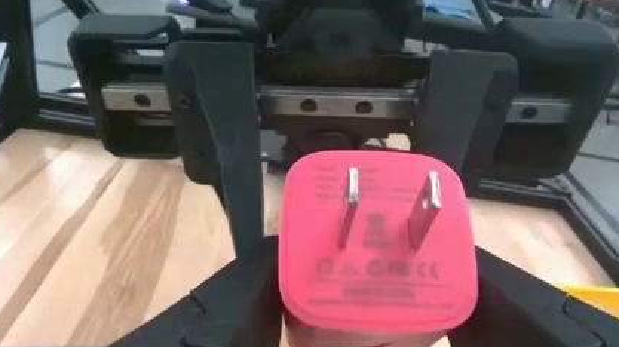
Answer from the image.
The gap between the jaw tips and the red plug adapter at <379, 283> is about 29mm.
